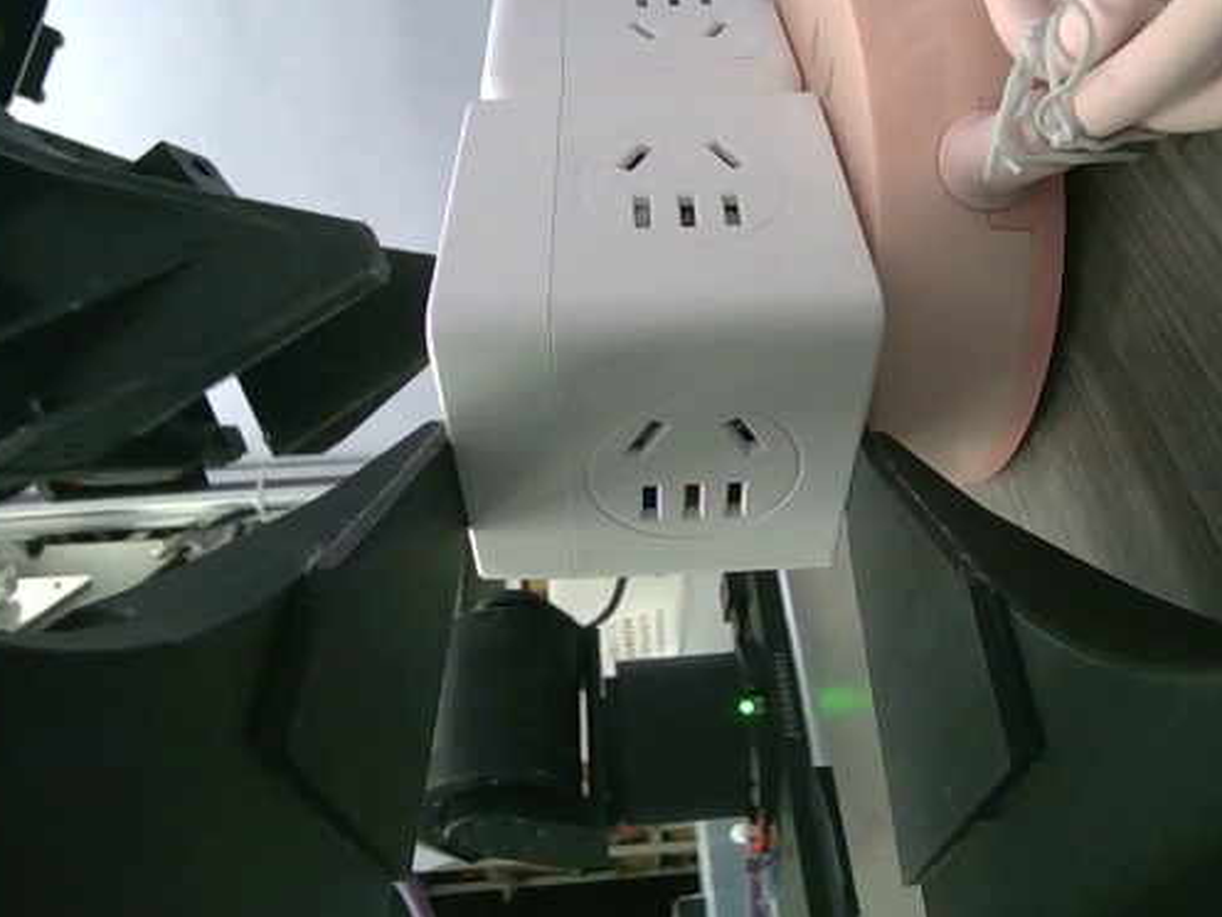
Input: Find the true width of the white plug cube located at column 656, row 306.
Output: About 5.7cm
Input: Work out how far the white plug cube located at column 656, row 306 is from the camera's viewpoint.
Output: About 12.2cm
